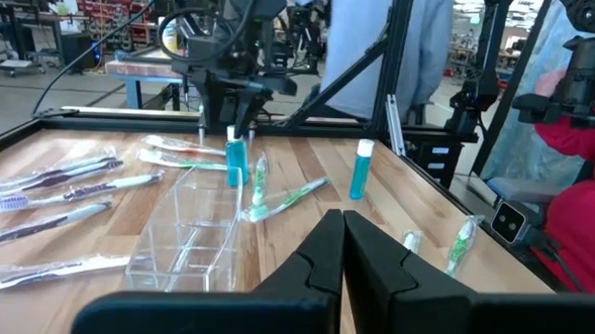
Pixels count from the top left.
If the gripper visits the small blue bottle at [360, 186] and then comes home, is the homeward part of the trip rightward as seen from the wrist camera?
no
If the gripper moved sideways into the white cap at [366, 151], which side of the gripper, right or left, would lead into the contact, as the camera sees it?
right
Which direction in the picture, right or left, would the white cap at [366, 151] travel if it were pushed directly away from the gripper?
right
